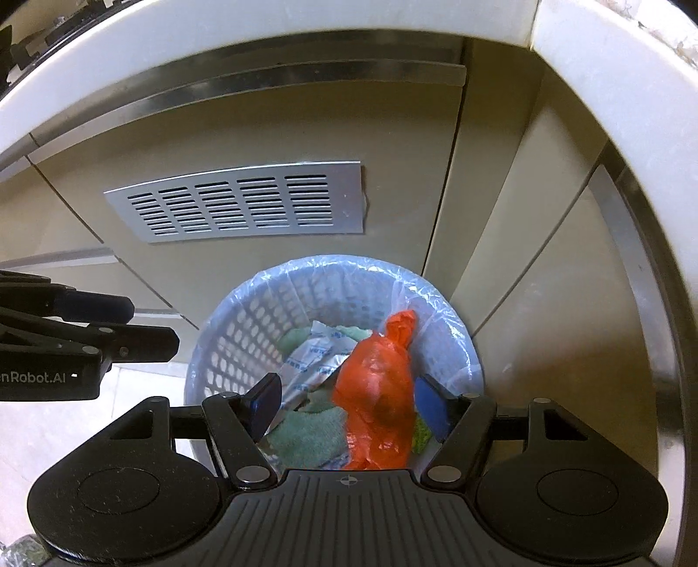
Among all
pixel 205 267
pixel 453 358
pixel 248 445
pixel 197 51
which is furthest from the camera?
pixel 205 267

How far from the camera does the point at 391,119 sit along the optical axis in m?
0.170

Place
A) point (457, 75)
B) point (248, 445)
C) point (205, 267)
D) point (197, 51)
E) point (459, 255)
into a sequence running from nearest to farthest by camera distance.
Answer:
point (248, 445) → point (197, 51) → point (457, 75) → point (459, 255) → point (205, 267)

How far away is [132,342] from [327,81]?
16.7 cm

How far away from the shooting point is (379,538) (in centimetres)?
4.0

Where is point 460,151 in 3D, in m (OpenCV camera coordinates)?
(0.075, -0.096, 0.186)

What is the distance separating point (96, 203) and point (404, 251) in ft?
0.982

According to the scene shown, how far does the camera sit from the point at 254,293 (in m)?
0.287

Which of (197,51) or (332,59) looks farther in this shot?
(332,59)

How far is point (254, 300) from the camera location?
0.290 m

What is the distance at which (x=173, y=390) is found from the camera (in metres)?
0.833

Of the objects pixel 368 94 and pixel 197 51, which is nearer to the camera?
pixel 197 51

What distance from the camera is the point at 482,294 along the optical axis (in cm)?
26.3

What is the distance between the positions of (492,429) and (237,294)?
24.9 cm

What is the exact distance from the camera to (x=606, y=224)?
99 mm

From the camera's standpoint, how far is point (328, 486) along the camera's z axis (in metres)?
0.053

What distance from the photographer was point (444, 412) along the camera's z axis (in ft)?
0.325

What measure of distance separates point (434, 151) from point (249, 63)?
0.125m

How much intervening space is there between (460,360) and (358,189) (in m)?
0.155

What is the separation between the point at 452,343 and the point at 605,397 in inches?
6.40

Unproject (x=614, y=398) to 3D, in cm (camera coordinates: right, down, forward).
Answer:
(10.6, 3.8, 9.0)

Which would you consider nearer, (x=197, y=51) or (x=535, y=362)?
(x=197, y=51)

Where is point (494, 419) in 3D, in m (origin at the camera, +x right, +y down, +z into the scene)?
(0.041, 0.033, 0.079)
